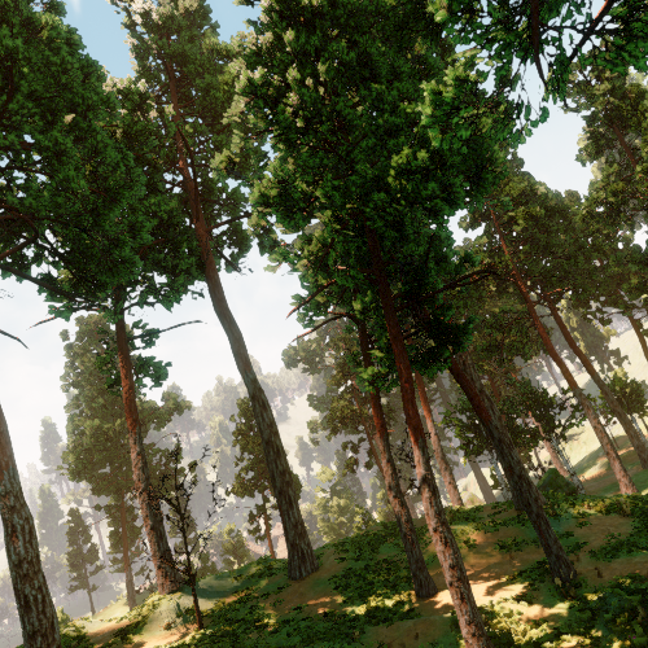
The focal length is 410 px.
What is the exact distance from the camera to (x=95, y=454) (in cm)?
5432

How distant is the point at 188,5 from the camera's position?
30290mm

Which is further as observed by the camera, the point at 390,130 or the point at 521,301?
the point at 521,301

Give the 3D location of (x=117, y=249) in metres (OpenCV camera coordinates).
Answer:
(-8.12, -3.02, 17.07)

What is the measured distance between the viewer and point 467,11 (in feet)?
21.2

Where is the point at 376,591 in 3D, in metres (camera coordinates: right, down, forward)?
(2.28, 11.11, 17.72)

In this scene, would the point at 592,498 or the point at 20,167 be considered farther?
the point at 592,498

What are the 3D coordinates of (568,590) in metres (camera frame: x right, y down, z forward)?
(7.98, 8.62, 13.28)

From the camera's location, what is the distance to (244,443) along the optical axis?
165ft

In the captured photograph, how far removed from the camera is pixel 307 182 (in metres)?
12.6

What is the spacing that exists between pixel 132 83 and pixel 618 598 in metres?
29.5

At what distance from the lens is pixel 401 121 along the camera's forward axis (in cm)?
1042

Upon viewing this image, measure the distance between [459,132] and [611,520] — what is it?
798 inches

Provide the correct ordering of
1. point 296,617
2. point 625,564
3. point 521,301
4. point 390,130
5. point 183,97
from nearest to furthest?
point 390,130, point 625,564, point 296,617, point 183,97, point 521,301

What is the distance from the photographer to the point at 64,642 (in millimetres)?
19330

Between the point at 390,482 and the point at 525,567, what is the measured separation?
624cm

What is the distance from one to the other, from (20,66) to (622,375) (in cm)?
6457

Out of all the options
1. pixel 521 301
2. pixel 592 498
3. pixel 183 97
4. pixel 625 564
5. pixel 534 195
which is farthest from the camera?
pixel 521 301

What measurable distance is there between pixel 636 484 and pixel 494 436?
28.2m

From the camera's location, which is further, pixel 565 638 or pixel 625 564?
pixel 625 564

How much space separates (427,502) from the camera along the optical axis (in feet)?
39.9

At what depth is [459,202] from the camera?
1000 centimetres

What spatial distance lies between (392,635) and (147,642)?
1029 centimetres
